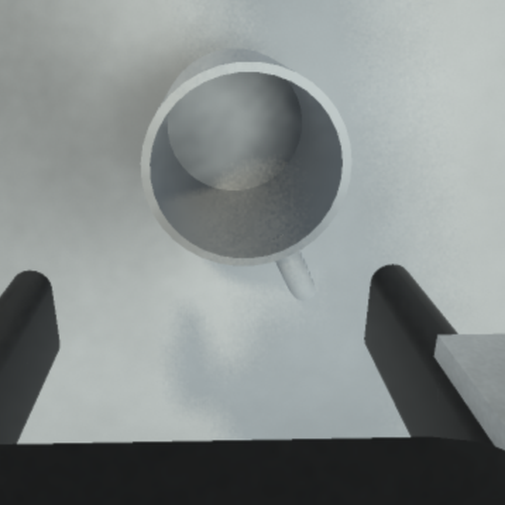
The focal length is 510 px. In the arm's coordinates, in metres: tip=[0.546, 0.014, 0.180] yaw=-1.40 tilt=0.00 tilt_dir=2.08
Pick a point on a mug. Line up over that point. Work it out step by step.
Mug: pixel (247, 164)
Where the gripper would land: (210, 161)
Offset right in the image ≈ 0.019 m
Offset up in the image ≈ -0.001 m
Image right, in the arm's axes = (cos(yaw), sin(yaw)) = (cos(-1.40), sin(-1.40)) = (0.170, -0.985)
Image up, in the arm's axes = (-sin(yaw), cos(yaw)) = (0.985, 0.170)
Move = offset right × image right + offset up × image up = 0.019 × (0.170, -0.985) + (-0.001) × (0.985, 0.170) = (0.002, -0.019) m
Goal = tip + move = (0.546, 0.014) + (0.002, -0.019) = (0.548, -0.005) m
Distance to move = √(0.002² + (-0.019)²) = 0.019 m
Lined up before moving (within 0.02 m)? 0.019 < 0.02, so yes
